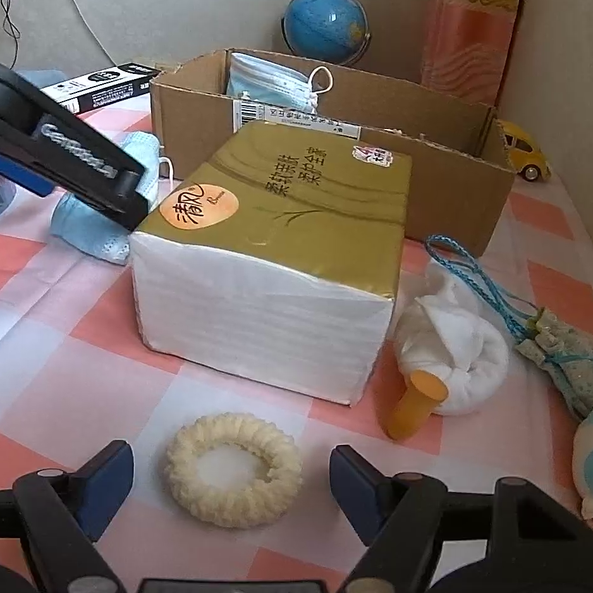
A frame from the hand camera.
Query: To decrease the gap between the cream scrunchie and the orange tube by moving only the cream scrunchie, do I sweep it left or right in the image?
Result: right
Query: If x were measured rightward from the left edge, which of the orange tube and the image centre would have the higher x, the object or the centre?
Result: the object
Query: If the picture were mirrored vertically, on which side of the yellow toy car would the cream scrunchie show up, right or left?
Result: left
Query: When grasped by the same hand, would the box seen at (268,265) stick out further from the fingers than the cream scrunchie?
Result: yes
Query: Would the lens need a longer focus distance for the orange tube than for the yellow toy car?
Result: no
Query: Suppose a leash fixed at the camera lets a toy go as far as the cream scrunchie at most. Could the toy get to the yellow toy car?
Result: no
